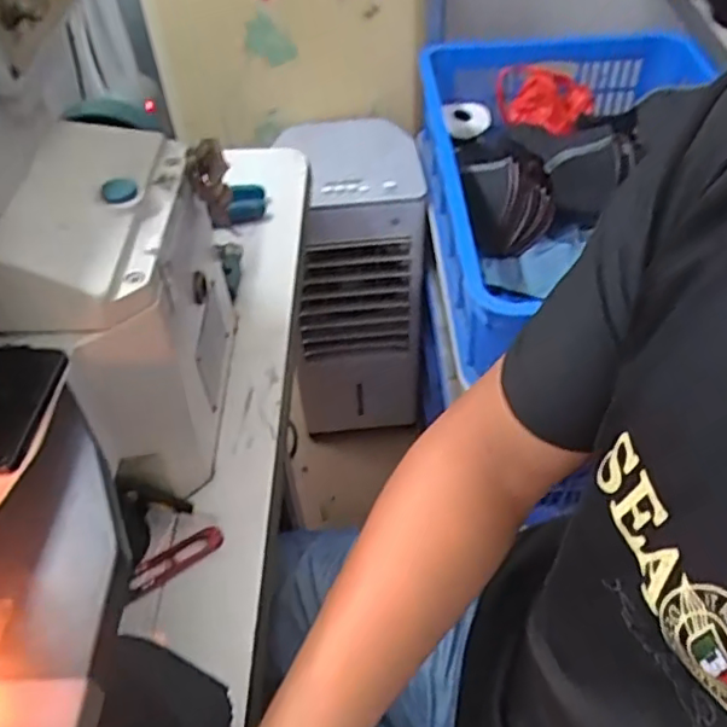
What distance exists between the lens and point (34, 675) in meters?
0.295

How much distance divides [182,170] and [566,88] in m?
0.736

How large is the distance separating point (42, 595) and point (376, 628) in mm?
171

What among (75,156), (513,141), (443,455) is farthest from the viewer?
(513,141)

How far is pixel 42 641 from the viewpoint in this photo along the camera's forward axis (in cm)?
30.6

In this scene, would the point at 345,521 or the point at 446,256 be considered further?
the point at 345,521

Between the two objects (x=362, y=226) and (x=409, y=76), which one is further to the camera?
(x=409, y=76)

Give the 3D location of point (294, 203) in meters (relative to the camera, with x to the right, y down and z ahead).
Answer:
(-0.080, -0.185, 0.805)

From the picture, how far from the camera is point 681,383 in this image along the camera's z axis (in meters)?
0.270

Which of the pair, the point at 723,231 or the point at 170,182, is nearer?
the point at 723,231

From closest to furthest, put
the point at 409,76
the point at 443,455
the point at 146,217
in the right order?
the point at 443,455
the point at 146,217
the point at 409,76

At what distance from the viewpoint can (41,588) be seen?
12.71 inches

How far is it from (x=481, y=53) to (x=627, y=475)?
0.914 meters

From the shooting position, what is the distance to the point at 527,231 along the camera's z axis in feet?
3.065

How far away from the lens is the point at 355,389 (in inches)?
49.86

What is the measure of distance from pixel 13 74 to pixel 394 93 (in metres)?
0.832

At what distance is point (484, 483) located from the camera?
0.418 meters

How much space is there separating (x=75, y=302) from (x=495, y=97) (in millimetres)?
862

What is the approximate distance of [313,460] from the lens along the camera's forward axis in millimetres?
1323

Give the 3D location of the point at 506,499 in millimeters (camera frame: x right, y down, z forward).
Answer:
(87, 82, 422)

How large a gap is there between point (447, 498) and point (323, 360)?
809mm

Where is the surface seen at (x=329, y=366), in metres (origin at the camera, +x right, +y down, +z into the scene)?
(-0.060, 0.005, 1.220)

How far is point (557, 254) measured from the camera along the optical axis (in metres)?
0.923
